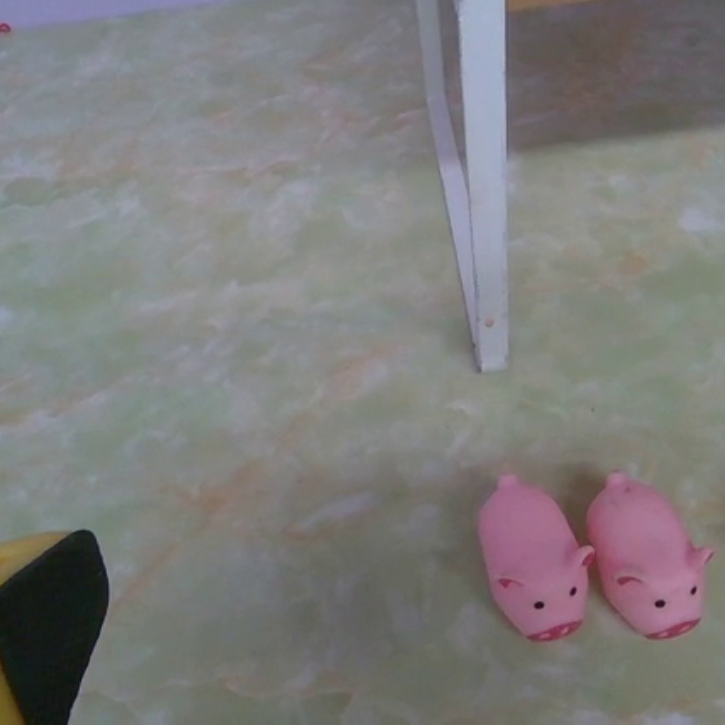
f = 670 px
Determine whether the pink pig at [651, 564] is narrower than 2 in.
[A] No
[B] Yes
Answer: B
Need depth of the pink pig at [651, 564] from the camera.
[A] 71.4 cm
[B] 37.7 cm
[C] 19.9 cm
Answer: C
